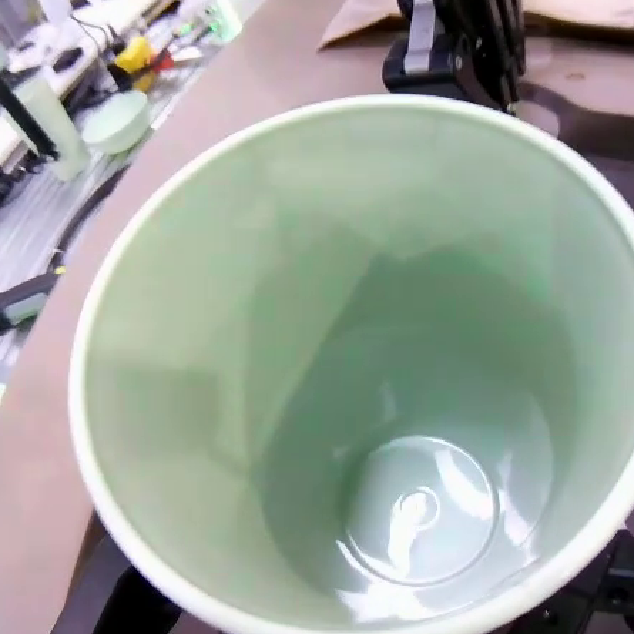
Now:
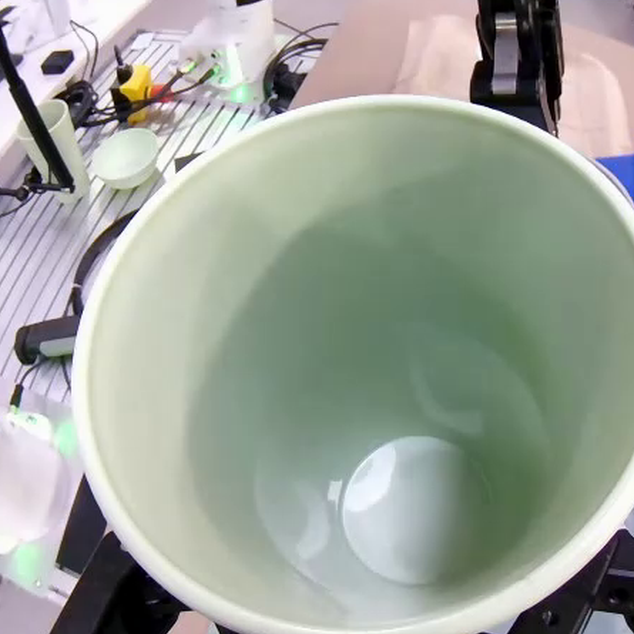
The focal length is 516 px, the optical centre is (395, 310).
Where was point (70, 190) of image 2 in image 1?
[53, 156]
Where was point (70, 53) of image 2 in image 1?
[79, 50]
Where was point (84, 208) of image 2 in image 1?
[82, 180]
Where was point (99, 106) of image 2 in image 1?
[102, 86]
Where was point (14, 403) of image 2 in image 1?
out of view
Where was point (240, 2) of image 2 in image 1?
out of view
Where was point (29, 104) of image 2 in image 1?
out of view
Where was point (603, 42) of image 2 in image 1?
out of view
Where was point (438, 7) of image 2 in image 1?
out of view
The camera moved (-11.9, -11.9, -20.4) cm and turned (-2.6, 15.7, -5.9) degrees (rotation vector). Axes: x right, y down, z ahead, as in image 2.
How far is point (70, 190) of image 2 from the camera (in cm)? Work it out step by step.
Match in image 1: (53, 156)
Lens distortion: too large to triangulate
Depth ≈ 63.0 cm
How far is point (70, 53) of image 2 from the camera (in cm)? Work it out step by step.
Match in image 1: (79, 50)
Lens distortion: too large to triangulate
Depth ≈ 78.5 cm
